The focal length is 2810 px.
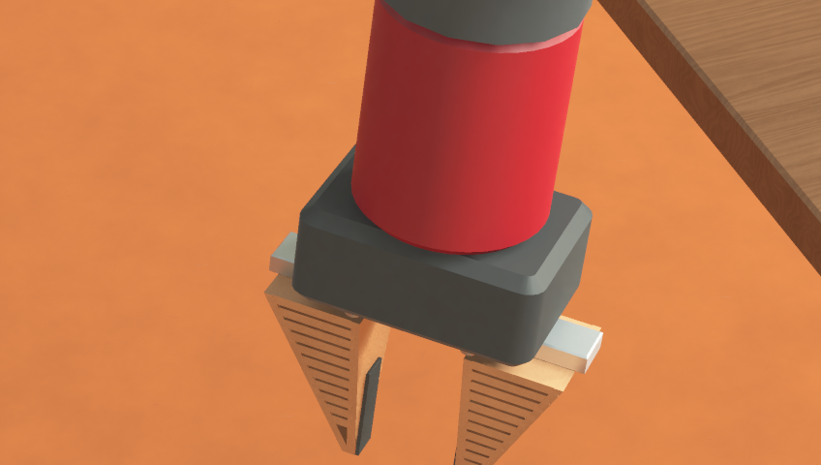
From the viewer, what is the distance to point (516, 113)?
71.9 cm

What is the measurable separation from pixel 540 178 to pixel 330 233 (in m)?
0.059

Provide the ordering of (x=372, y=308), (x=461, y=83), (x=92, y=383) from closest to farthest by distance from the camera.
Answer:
(x=461, y=83), (x=372, y=308), (x=92, y=383)

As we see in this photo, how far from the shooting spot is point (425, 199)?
73.2 cm

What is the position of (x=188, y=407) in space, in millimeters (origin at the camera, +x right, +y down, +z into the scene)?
(-166, 131, 2108)

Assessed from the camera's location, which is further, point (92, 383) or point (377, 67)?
point (92, 383)

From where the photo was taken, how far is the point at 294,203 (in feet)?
7.530

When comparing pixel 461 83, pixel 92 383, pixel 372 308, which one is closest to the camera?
pixel 461 83

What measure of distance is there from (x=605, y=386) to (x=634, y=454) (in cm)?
7.6

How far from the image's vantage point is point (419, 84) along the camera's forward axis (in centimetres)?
71.6

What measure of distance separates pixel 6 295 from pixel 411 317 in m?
1.477

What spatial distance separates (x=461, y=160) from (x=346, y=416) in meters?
0.111

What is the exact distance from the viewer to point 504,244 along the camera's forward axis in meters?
0.743

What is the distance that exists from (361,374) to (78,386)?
53.24 inches

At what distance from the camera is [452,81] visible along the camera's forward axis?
71.1 cm

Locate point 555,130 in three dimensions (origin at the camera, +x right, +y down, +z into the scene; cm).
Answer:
(3.8, -2.7, 73.4)

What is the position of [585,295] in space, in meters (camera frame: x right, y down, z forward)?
(0.138, 0.050, 2.218)

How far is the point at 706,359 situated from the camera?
2165 mm

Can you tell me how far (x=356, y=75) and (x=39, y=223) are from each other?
328 millimetres

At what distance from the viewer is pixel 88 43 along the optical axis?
2.455m

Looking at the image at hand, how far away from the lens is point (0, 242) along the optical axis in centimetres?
224.7

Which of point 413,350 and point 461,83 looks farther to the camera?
point 413,350
